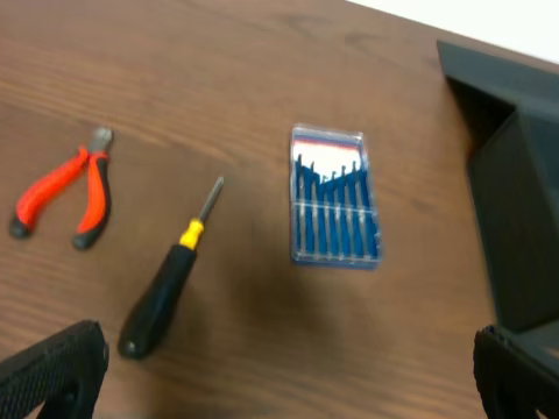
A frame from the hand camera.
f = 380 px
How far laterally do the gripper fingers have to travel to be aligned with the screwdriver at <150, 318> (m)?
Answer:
left 0.085
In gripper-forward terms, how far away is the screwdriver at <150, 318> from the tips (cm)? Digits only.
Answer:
10.4
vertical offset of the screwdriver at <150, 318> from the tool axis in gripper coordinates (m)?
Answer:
down 0.086
